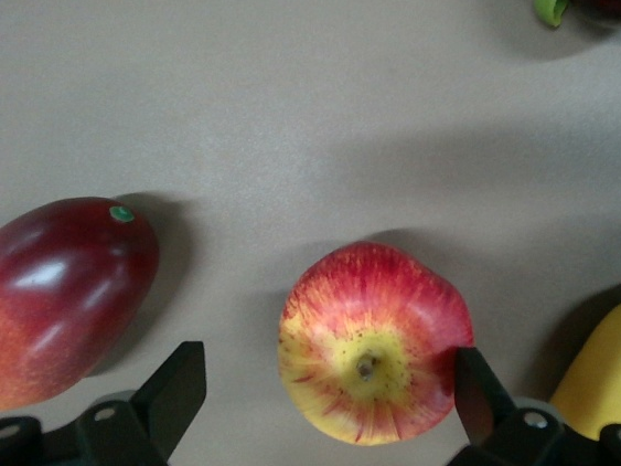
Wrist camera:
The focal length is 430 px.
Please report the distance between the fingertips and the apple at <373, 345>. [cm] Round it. 3 cm
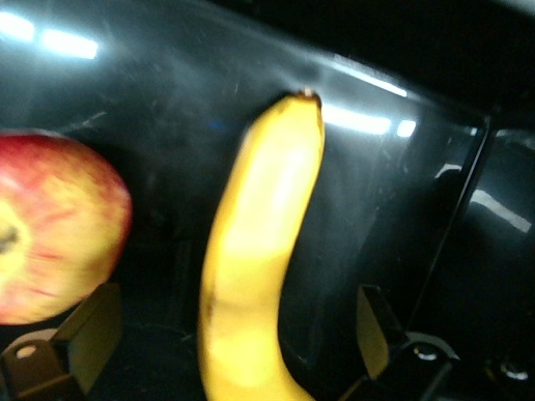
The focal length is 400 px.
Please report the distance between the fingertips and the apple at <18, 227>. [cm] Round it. 9 cm
